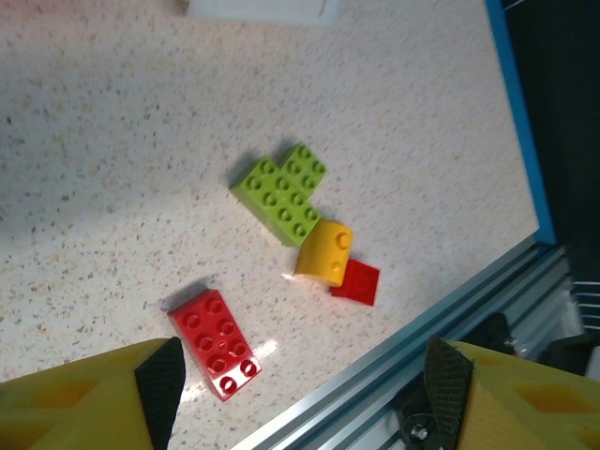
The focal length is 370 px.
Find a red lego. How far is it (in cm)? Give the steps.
Pixel: (204, 322)
Endpoints: (191, 299), (241, 385)
Size in the image = √((241 − 191)² + (385 − 299)²) = 99 px
True size ≈ 6.4 cm
Depth = focal length × true size / size in the image = 370 × 6.4 / 99 = 23.9 cm
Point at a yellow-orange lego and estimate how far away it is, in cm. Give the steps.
Pixel: (323, 257)
Endpoints: (317, 279), (333, 221)
Size in the image = √((333 − 317)² + (279 − 221)²) = 60 px
True size ≈ 4.6 cm
Depth = focal length × true size / size in the image = 370 × 4.6 / 60 = 28.4 cm
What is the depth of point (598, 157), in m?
0.496
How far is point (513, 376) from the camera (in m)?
0.069
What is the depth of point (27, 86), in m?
0.201
